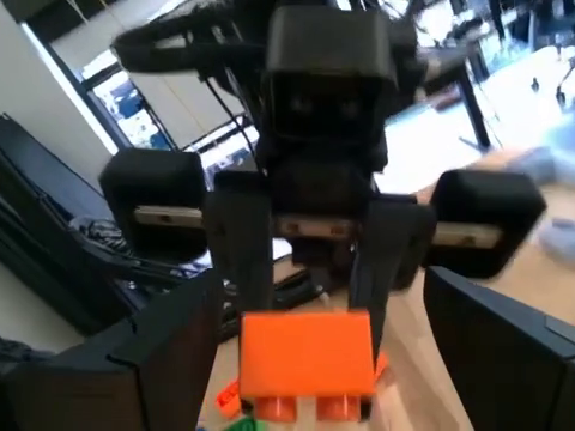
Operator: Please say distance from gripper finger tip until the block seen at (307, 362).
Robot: Roughly 2.5cm
